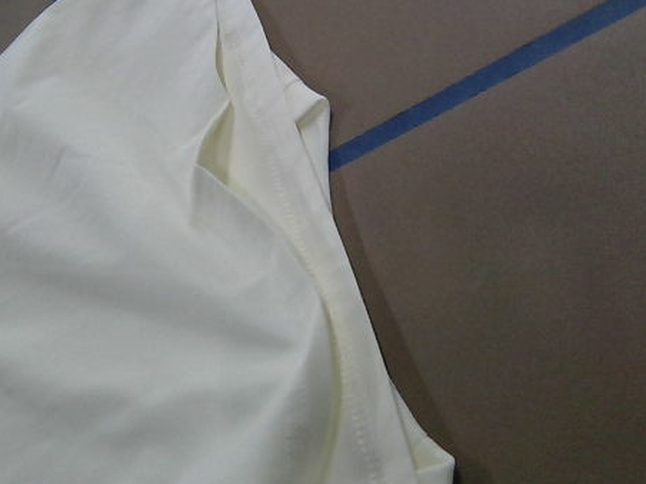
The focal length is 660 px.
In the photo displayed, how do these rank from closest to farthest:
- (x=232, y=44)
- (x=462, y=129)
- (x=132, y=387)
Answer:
1. (x=462, y=129)
2. (x=132, y=387)
3. (x=232, y=44)

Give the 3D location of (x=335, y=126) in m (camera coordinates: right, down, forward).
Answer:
(0.006, -0.054, 0.303)

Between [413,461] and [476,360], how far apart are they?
0.140 ft

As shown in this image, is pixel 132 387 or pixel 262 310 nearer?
pixel 262 310

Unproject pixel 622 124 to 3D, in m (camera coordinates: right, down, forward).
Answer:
(0.107, -0.042, 0.234)

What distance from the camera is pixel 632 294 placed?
0.22 metres

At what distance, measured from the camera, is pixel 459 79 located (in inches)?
10.74

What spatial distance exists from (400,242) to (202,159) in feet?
0.41

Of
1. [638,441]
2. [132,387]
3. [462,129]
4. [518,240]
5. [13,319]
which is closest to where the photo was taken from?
[638,441]

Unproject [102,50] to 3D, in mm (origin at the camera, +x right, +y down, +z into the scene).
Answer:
(-139, -121, 410)

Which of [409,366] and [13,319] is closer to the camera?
[409,366]

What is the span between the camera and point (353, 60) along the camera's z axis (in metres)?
0.30

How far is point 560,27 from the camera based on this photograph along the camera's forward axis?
0.25 meters

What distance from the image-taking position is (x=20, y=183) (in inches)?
16.00

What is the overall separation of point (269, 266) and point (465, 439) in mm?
112

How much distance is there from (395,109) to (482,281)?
3.42 inches

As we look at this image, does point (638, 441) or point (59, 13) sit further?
point (59, 13)

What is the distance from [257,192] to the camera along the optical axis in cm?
31.4

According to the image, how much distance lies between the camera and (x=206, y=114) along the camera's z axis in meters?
0.35

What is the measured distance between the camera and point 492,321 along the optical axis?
244 mm

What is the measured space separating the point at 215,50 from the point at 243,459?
212mm

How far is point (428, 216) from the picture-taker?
26.7cm

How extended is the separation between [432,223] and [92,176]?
0.21m
